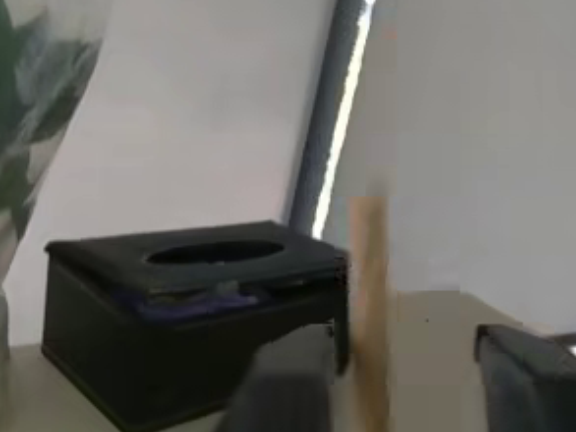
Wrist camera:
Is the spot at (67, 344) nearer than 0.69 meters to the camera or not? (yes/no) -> yes
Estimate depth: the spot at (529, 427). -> about 7.4 centimeters
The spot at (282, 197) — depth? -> about 95.5 centimeters
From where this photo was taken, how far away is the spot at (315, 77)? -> about 91.6 centimeters
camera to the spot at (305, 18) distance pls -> about 88.1 centimeters
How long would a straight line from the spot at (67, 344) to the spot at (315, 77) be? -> about 49.7 centimeters
